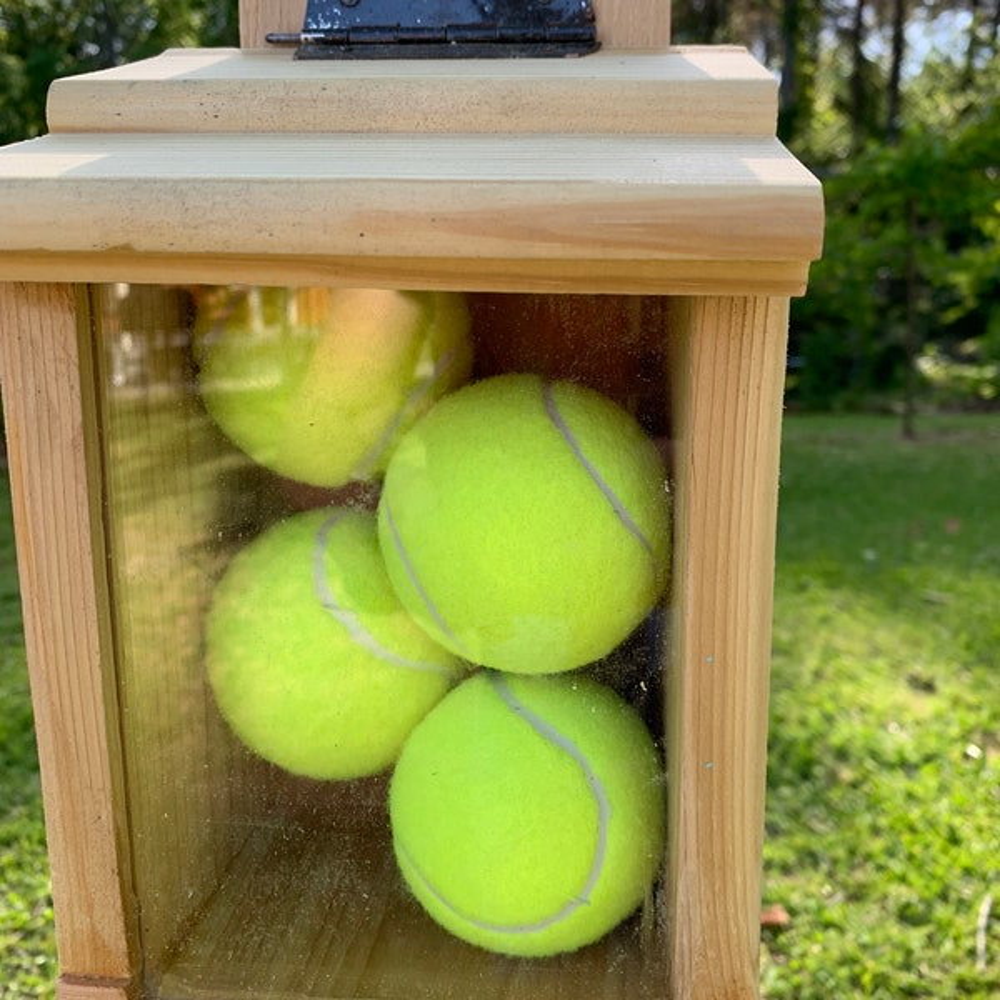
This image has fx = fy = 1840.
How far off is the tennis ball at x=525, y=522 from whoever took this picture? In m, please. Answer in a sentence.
From where the picture was taken, the tennis ball at x=525, y=522 is about 0.407 meters away.

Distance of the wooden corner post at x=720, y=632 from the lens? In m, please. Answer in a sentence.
Relative to the camera, the wooden corner post at x=720, y=632 sits at a depth of 0.393 meters.

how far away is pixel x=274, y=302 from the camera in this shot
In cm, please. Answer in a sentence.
The range from the camera to pixel x=274, y=302 is 39.3 centimeters.

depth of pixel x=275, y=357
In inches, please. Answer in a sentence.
Pixel x=275, y=357 has a depth from the camera of 16.1 inches.

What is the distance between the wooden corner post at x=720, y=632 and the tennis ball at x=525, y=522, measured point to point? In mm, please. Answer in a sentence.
The distance from the wooden corner post at x=720, y=632 to the tennis ball at x=525, y=522 is 50 millimeters.

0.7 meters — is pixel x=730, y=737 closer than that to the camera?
yes

